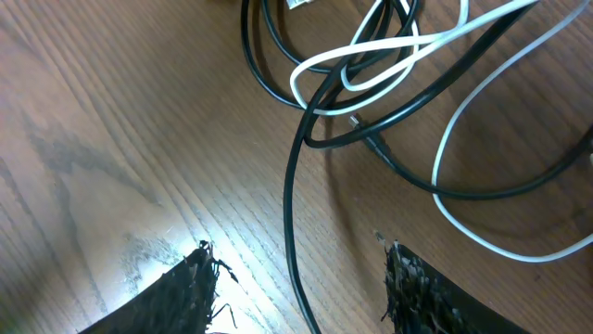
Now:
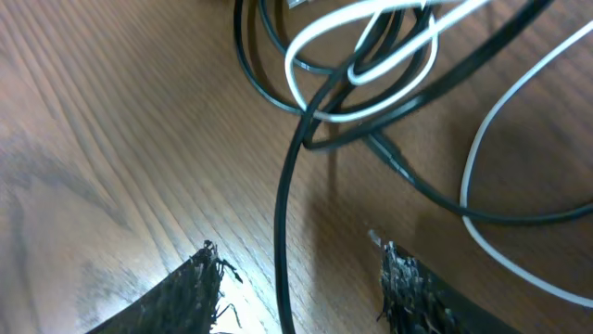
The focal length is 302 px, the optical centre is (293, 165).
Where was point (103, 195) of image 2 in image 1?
[135, 178]
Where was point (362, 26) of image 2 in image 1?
[354, 26]
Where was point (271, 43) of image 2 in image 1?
[274, 44]
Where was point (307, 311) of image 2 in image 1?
[310, 269]
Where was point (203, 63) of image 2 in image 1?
[214, 61]
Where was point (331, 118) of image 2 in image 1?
[327, 113]
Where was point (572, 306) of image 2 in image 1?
[510, 260]
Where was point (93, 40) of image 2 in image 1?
[113, 39]
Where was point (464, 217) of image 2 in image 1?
[434, 194]
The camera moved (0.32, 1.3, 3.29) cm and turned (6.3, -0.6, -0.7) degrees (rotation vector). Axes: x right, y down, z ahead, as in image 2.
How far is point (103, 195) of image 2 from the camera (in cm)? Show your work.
Match in image 1: (135, 178)
Lens distortion: small
Corrected for the turn = (135, 178) rotated by (-6.3, 0.6, 0.7) degrees = (137, 209)
Parallax in x = 137 - 103 = 34 px
Pixels from centre = 137 - 293 = -156 px
Depth = (focal length · move right - pixels from centre · move ahead) / parallax = (302 · 0.32 - (-156) · 3.29) / 34 = (96.64 - (-513.24)) / 34 = 609.88 / 34 = 17.9 cm
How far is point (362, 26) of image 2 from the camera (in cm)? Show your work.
Match in image 1: (354, 26)
Lens distortion: small
Corrected for the turn = (354, 26) rotated by (-6.3, 0.6, 0.7) degrees = (356, 65)
Parallax in y = 65 - 26 = 39 px
Pixels from centre = 65 - 165 = -100 px
Depth = (focal length · move down - pixels from centre · move ahead) / parallax = (302 · 1.3 - (-100) · 3.29) / 39 = (392.6 - (-329)) / 39 = 721.6 / 39 = 18.5 cm
